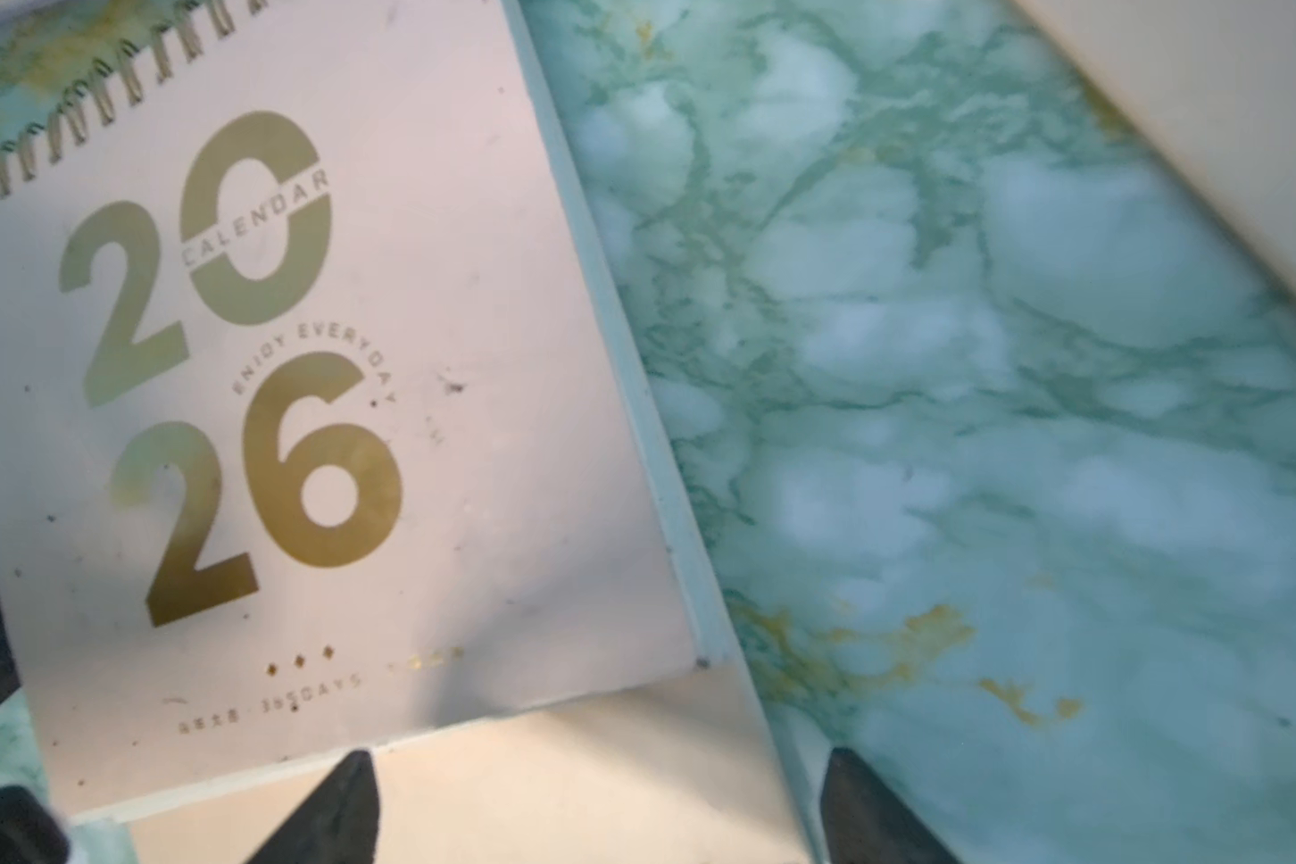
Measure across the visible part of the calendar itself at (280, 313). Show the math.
True size ≈ 13.7 cm
Opposite edges: (194, 3), (397, 735)
Size in pixels = √((397 - 194)² + (735 - 3)²) = 760 px
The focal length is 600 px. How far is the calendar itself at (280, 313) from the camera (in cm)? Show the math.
Distance from the camera = focal length × true size / size in pixels = 600 × 13.7 / 760 = 10.8 cm
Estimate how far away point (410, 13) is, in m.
0.103
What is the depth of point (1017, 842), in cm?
9.4
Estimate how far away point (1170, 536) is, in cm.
8.8
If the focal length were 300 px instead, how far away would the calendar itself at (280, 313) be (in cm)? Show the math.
Distance from the camera = focal length × true size / size in pixels = 300 × 13.7 / 760 = 5.4 cm
